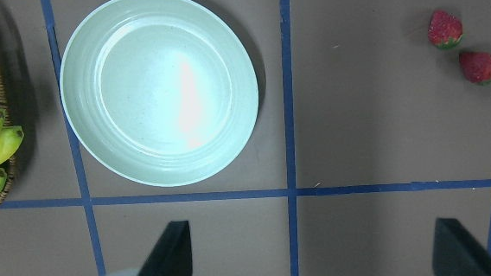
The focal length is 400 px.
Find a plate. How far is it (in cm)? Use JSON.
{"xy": [159, 89], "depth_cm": 42.4}
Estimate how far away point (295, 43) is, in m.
0.415
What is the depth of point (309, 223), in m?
0.481
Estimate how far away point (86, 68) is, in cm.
41.0
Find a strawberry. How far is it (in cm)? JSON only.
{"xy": [445, 27], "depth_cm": 38.6}
